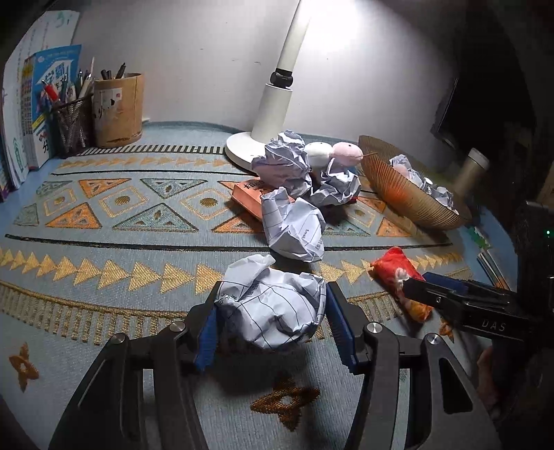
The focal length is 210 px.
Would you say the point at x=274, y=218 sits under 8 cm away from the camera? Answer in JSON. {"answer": false}
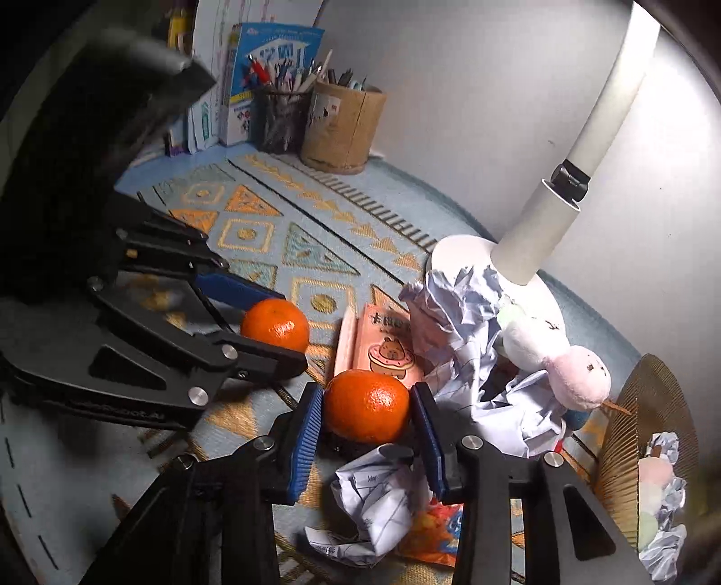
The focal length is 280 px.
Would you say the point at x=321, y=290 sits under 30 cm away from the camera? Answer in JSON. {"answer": true}
